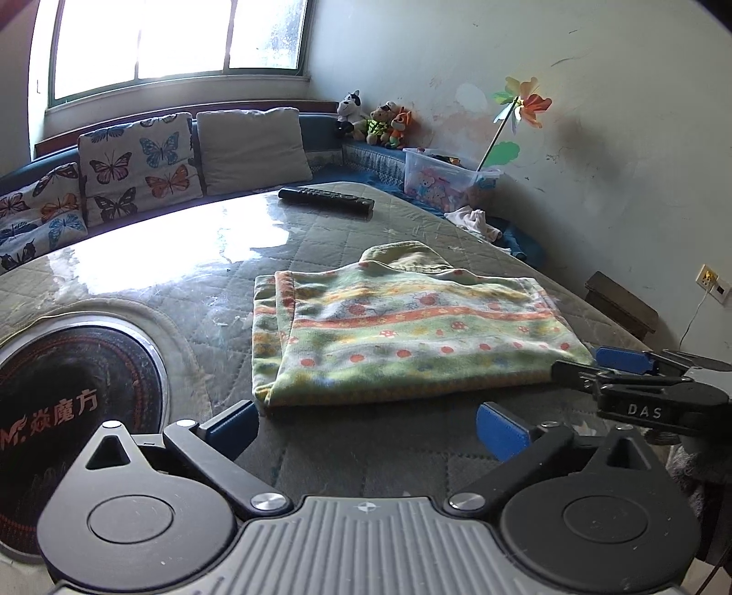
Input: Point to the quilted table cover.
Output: (320,238)
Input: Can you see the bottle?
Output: No.
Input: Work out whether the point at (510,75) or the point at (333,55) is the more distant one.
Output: point at (333,55)
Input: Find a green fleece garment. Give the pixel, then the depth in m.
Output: (403,330), 0.284 metres
